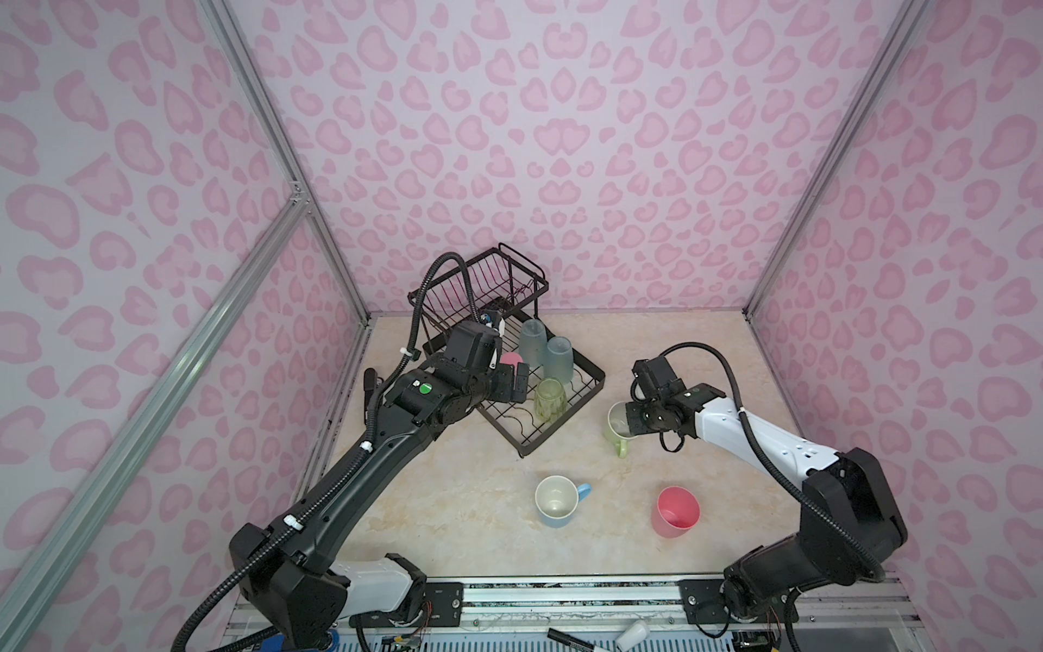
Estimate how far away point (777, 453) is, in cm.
50.0
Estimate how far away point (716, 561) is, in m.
0.805
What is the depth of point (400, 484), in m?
0.897
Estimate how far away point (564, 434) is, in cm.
97.2
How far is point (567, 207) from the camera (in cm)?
100.6
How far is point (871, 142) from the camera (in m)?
0.825
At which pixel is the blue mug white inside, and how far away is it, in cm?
(557, 498), 86.0 cm
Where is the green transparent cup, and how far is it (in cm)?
(551, 399), 91.7 cm
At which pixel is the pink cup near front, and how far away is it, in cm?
(676, 511), 84.8 cm
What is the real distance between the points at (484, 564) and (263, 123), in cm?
98.2
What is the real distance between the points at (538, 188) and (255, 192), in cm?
59.3
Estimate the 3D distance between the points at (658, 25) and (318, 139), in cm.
71.9
